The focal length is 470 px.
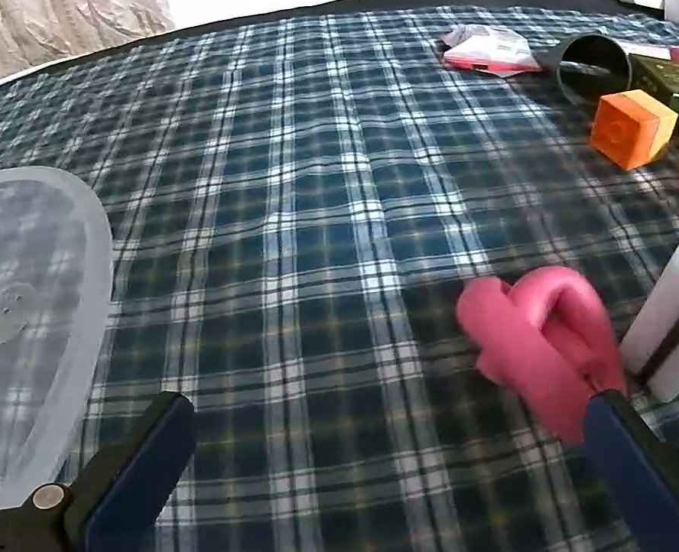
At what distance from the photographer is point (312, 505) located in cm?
12.6

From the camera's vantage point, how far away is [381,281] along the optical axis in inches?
7.08

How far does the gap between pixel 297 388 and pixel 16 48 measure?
50.0 cm

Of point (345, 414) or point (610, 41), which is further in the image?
point (610, 41)

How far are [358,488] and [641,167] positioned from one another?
8.71 inches

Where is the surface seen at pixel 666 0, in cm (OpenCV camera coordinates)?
(38.2, -33.2, 39.1)

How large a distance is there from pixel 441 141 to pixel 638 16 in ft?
1.280

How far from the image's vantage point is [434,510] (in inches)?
4.76

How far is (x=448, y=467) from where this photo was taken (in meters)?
0.129

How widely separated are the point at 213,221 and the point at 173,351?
0.071 metres

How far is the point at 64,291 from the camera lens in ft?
0.629

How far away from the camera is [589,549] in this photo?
0.345 ft

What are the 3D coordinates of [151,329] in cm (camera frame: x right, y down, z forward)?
(-7.4, 2.1, 17.5)

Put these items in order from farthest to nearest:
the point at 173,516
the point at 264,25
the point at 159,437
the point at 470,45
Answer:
the point at 264,25 > the point at 470,45 > the point at 173,516 > the point at 159,437

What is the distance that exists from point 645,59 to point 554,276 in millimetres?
231

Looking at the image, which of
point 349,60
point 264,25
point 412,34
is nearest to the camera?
point 349,60

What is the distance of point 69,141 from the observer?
0.288 m

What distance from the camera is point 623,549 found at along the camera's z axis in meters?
0.103

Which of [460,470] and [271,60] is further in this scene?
[271,60]

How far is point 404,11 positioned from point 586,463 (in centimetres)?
41.9

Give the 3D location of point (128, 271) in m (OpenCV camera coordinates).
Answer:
(-0.095, -0.001, 0.197)

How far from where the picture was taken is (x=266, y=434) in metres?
0.143
